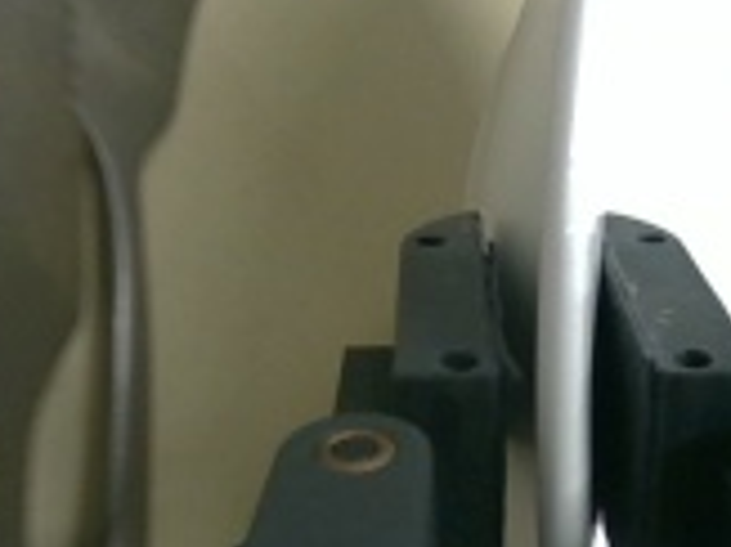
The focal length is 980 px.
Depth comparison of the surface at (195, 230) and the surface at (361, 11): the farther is the surface at (361, 11).
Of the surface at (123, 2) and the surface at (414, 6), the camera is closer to the surface at (123, 2).
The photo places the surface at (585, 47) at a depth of 0.08m.
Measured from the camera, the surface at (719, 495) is 0.07m away.
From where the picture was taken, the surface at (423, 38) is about 0.20m away.
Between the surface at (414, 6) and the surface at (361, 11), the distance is 0.02m.
